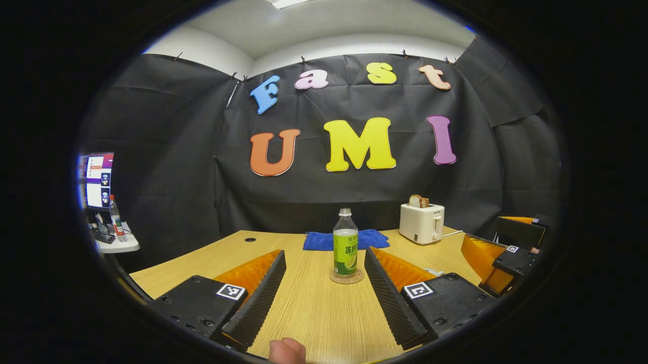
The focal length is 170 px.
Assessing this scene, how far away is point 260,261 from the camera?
118mm

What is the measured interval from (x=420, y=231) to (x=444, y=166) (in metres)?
0.429

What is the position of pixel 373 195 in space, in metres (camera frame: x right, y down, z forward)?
(0.227, 0.060, 0.700)

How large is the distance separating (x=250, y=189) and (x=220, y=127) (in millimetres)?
552

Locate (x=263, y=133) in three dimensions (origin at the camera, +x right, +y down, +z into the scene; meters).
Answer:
(-0.345, -0.329, 0.827)

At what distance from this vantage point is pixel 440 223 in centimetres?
45.1

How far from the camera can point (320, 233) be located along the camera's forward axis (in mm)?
706

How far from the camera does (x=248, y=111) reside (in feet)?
2.837

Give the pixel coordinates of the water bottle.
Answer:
(345, 244)

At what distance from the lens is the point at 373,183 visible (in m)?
0.706

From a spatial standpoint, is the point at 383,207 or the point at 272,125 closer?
the point at 383,207

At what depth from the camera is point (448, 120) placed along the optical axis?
59.5 cm

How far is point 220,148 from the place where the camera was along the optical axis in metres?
0.822

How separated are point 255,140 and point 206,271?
777 millimetres

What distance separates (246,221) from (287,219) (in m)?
0.255

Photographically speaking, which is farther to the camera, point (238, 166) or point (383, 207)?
point (238, 166)

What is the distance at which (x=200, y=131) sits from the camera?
0.684 meters
